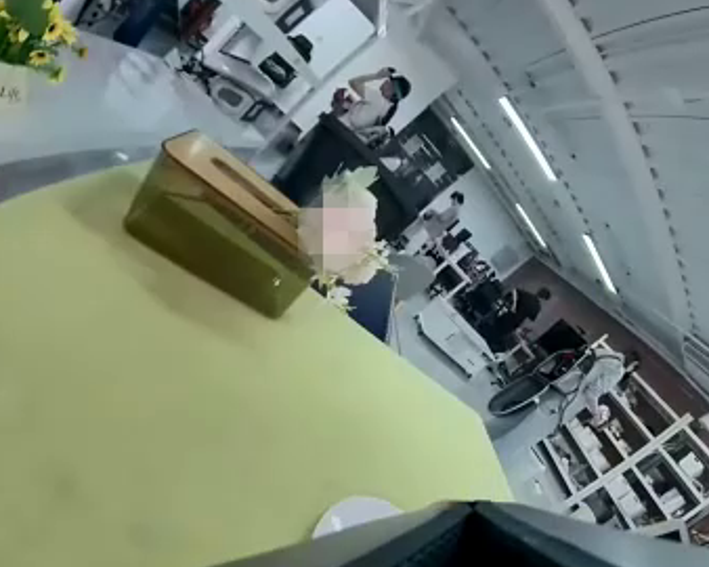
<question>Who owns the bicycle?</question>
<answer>I can't tell from the photo who owns the bicycle.</answer>
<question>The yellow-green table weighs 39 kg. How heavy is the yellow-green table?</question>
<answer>The yellow-green table weighs 39 kg.</answer>
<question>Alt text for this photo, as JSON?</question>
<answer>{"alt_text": "Tilted view of a yellow-green tabletop with a box and pale flowers, in a large room with people, shelves and a bicycle behind"}</answer>
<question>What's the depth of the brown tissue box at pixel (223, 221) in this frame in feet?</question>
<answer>1.1</answer>
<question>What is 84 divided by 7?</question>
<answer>84 divided by 7 is 12.</answer>
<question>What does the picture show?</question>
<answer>A tilted view over a yellow-green table with a wooden-topped box and flowers, with people, shelves and a bicycle in a large room behind it.</answer>
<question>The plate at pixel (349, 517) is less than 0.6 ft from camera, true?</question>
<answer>no</answer>
